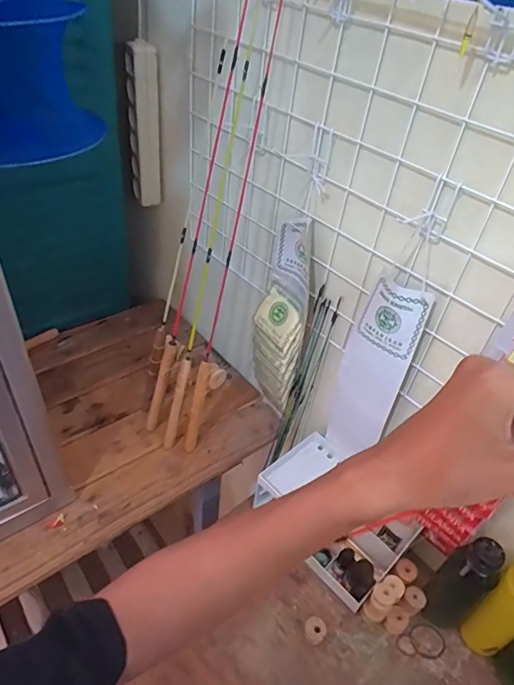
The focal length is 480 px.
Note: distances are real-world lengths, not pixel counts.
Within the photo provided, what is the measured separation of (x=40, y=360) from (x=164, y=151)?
465 mm

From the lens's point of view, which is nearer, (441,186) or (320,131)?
(441,186)

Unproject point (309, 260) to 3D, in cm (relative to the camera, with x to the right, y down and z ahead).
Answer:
(7.7, -12.0, 70.3)

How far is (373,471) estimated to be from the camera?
0.28m

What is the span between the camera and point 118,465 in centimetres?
78.0

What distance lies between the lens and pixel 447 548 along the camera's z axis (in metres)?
0.71

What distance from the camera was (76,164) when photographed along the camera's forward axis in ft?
2.66

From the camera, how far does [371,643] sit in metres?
0.69

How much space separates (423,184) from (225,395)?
1.714 ft

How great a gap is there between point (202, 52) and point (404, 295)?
1.615ft

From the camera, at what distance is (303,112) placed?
62.5cm

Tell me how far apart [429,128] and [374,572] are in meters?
0.61

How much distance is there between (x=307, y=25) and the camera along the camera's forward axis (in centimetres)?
57.4

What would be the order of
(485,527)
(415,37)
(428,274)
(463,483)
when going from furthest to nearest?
(485,527) > (428,274) > (415,37) > (463,483)

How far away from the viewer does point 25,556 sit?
651 mm

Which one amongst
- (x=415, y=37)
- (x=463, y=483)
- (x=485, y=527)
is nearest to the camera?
(x=463, y=483)

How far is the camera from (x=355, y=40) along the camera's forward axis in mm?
537

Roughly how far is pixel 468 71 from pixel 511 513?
0.53 m

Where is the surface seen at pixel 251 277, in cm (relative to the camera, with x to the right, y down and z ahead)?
(-1.0, -11.6, 85.4)

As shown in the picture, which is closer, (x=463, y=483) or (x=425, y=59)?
(x=463, y=483)

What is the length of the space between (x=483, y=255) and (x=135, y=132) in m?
0.66

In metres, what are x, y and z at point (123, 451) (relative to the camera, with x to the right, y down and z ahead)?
(-0.223, 0.181, 0.802)

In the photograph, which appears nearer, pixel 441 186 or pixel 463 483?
pixel 463 483
